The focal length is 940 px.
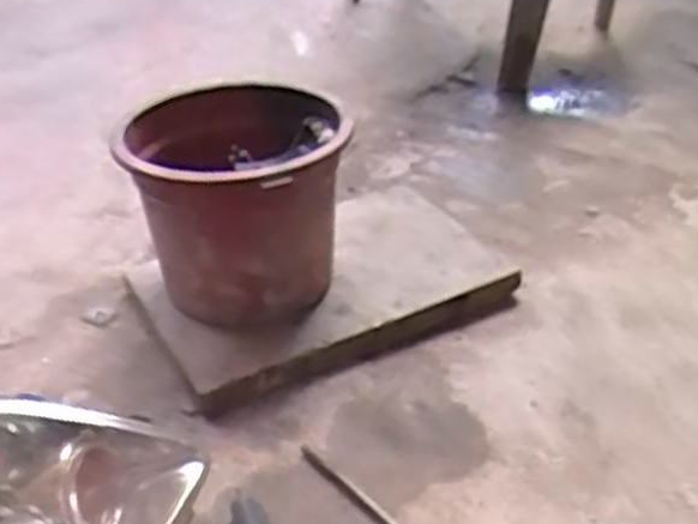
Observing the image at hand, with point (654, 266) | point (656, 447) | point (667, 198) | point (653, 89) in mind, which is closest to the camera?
point (656, 447)

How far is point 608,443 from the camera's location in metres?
0.96

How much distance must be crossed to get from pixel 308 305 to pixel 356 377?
0.334 ft

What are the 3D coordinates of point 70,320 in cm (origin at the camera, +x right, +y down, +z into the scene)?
(-33.5, 7.1, 113.3)

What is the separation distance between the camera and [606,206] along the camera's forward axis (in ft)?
4.58

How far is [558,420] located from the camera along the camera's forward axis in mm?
989

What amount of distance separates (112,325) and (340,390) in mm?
303

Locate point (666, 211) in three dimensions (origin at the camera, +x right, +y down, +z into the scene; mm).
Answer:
(471, -75, 1389)

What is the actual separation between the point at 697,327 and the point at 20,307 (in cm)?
82.4

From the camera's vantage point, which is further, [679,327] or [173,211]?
[679,327]

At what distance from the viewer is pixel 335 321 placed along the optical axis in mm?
1055

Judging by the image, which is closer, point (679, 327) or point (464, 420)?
point (464, 420)

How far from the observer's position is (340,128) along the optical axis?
1.06 meters

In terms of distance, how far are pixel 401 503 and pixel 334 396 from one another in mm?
168

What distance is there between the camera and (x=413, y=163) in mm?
1481

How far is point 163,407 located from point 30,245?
14.17 inches

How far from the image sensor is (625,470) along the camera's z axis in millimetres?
934

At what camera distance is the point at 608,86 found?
187.0 centimetres

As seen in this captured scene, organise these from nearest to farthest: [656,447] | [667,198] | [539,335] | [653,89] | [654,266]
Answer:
[656,447], [539,335], [654,266], [667,198], [653,89]

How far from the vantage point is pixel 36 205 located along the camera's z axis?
1275 mm

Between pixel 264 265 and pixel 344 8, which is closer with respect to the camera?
pixel 264 265

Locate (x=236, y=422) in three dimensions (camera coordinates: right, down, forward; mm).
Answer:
(-118, 169, 989)

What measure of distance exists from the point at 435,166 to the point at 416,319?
454 millimetres
